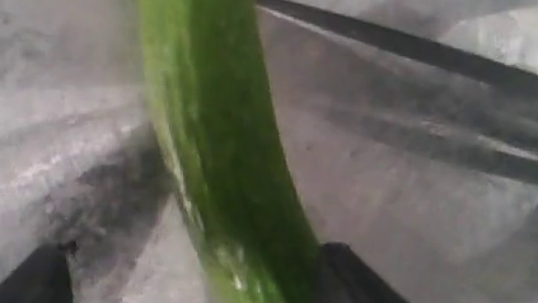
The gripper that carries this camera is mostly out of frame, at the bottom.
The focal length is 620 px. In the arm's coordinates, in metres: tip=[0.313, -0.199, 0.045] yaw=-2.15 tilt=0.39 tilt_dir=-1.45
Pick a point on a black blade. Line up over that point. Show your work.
Black blade: pixel (417, 50)
Going straight down, the gripper lands at: (160, 250)
Error right in the image ≈ 0.065 m
Error up in the image ≈ 0.045 m
Image right, in the arm's axes = (cos(yaw), sin(yaw)) = (cos(-2.15), sin(-2.15)) = (-0.547, -0.837)
Image up, in the arm's axes = (-sin(yaw), cos(yaw)) = (0.837, -0.547)
Move = error right * image right + error up * image up = 0.065 * (-0.547, -0.837) + 0.045 * (0.837, -0.547) = (0.002, -0.079) m
New position = tip + move = (0.313, -0.199) + (0.002, -0.079) = (0.315, -0.278) m
Distance to move = sqrt(0.002^2 + (-0.079)^2) = 0.079 m
Already lined up (within 0.02 m)? 0.079 >= 0.02, so no
